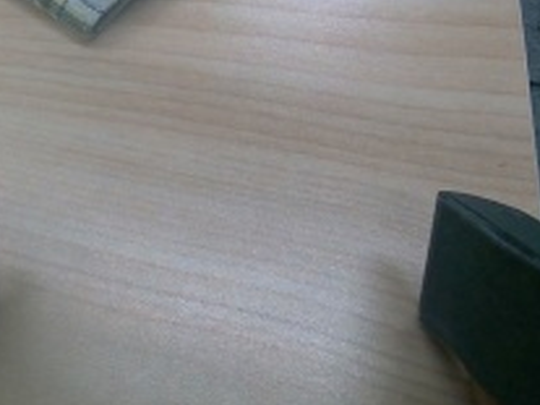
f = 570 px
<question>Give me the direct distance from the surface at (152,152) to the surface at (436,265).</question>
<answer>5.9 cm.</answer>
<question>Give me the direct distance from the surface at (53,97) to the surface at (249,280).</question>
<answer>5.9 cm.</answer>
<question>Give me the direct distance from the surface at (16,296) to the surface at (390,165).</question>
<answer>7.9 cm.</answer>
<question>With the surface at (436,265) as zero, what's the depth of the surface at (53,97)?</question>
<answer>2.8 cm.</answer>
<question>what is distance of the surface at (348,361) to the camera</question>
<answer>10.4 cm.</answer>
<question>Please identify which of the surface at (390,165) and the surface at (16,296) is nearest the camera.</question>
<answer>The surface at (16,296).</answer>
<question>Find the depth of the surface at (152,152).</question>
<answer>11.7 cm.</answer>
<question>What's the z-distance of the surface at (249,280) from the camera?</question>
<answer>10.7 cm.</answer>
